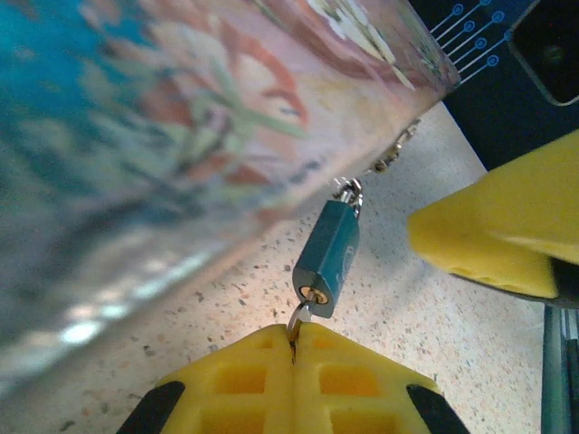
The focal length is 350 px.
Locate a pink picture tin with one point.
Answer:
(182,136)

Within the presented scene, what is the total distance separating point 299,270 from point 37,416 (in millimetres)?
67

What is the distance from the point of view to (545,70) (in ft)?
0.478

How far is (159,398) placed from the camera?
0.060 metres

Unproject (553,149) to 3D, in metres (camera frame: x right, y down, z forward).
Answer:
(0.057, -0.014, 0.075)

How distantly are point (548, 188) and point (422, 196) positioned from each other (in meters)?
0.246

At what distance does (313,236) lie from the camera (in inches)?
3.66

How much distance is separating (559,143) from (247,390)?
8.5 centimetres

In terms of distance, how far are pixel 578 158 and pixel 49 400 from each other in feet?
0.418

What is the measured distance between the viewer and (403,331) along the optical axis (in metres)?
0.193

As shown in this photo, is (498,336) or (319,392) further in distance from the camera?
(498,336)

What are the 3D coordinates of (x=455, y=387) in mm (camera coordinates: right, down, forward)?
(96, 99, 201)

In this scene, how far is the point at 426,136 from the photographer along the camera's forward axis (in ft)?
1.370

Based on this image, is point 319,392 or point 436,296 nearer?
point 319,392

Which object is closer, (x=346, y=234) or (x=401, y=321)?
(x=346, y=234)

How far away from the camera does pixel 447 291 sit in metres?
0.255

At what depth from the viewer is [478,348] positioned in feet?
0.806

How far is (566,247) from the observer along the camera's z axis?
7.3 cm

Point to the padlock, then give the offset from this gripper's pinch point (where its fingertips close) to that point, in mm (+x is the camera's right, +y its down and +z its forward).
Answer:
[327, 258], offset (8, -24, -5)

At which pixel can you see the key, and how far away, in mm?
[298,318], 88 mm
